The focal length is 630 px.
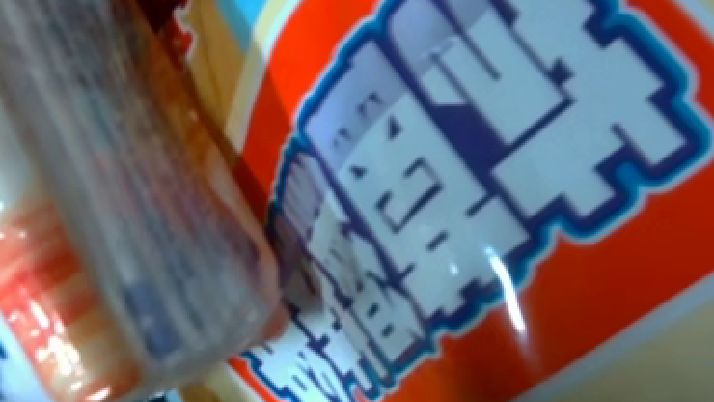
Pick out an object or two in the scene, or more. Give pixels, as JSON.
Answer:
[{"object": "cream packet", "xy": [674, 242]}]

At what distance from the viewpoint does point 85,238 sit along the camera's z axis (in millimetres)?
81

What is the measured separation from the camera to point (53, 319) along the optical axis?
7.8 cm

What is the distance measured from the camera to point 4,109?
0.267 feet

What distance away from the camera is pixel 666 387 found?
67 mm

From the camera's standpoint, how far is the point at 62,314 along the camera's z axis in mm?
78

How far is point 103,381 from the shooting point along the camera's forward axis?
0.078 m

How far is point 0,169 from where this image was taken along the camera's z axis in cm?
8.0

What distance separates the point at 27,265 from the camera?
7.8 centimetres
